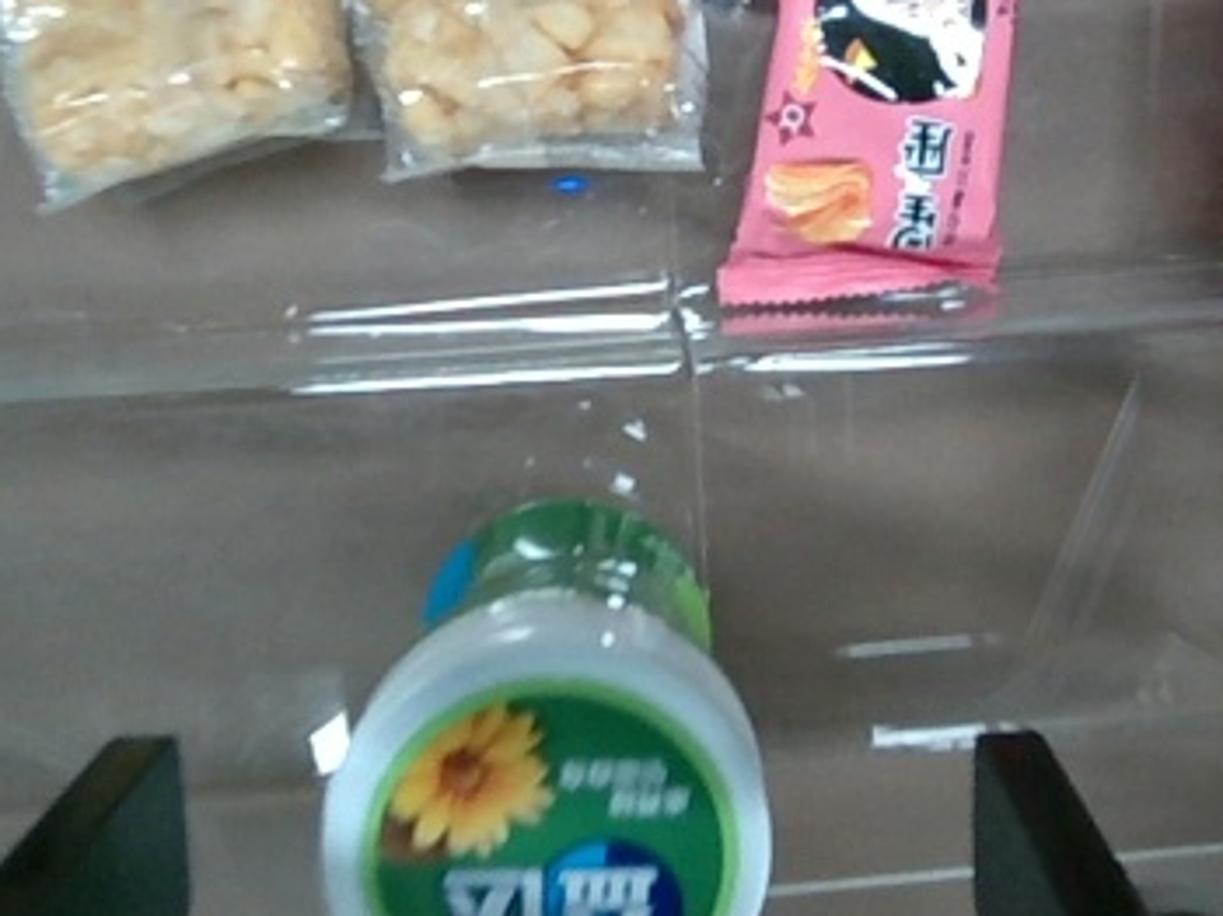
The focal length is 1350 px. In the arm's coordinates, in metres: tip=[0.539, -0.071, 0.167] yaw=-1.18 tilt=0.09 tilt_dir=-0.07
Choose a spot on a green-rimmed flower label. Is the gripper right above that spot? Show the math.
Green-rimmed flower label: at (550, 823)
Going straight down, the gripper lands at: (593, 726)
Offset right in the picture ≈ -0.005 m
Offset up in the picture ≈ -0.013 m
Picture right, in the arm's axes = (cos(yaw), sin(yaw)) = (cos(-1.18), sin(-1.18)) = (0.381, -0.925)
Picture up, in the arm's axes = (-sin(yaw), cos(yaw)) = (0.925, 0.381)
Move = offset right · picture right + offset up · picture up = -0.005 · (0.381, -0.925) + (-0.013) · (0.925, 0.381) = (-0.014, 0.000) m
Goal = tip + move = (0.539, -0.071) + (-0.014, 0.000) = (0.525, -0.071) m
Length of the move = √((-0.014)² + 0.000²) = 0.014 m
Lined up (within 0.02 m)? 0.014 < 0.02, so yes
